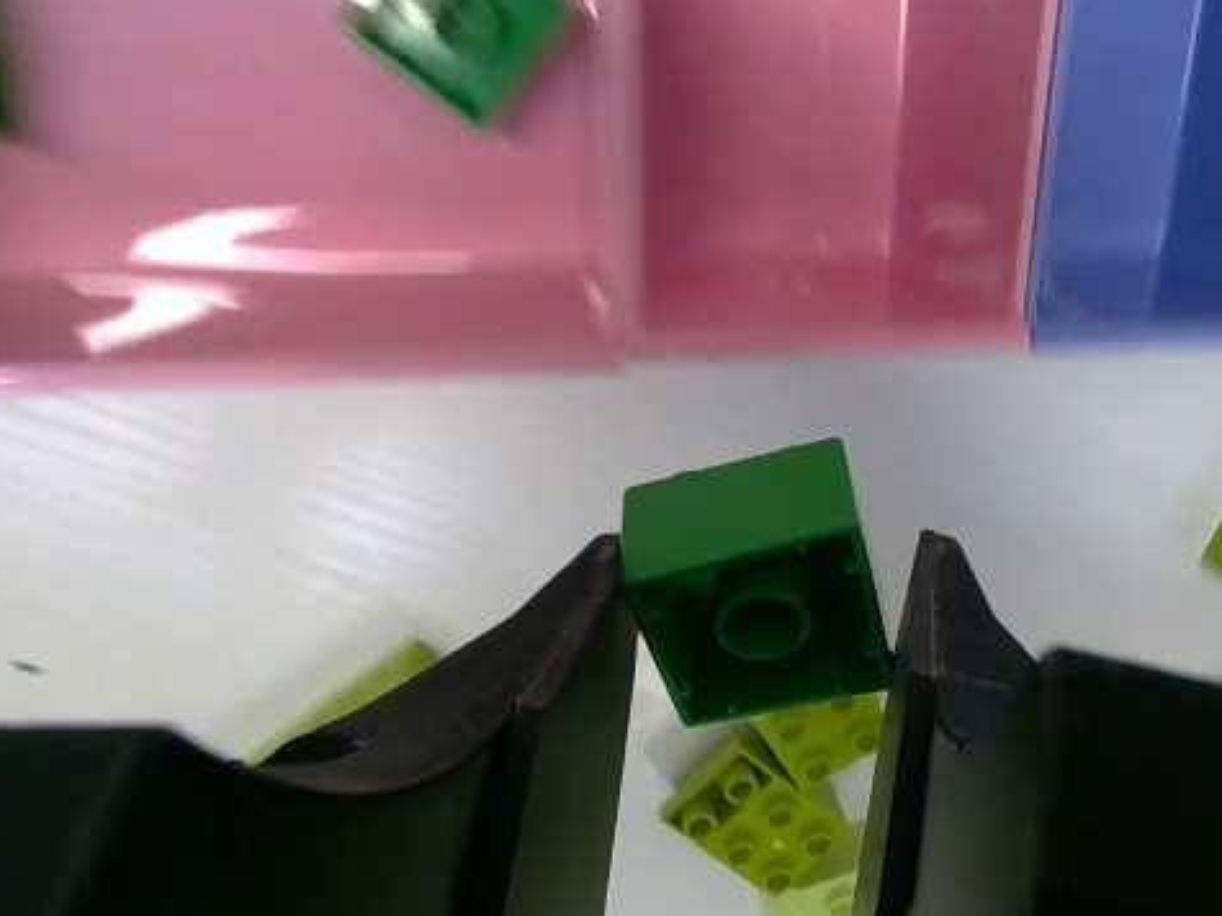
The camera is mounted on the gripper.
the dark green brick at 744,554 width estimate: 32 mm.
the light green brick at 734,806 width (real): 30 mm.
depth of the light green brick at 734,806: 281 mm.
the dark green brick at 744,554 depth (from camera): 134 mm.
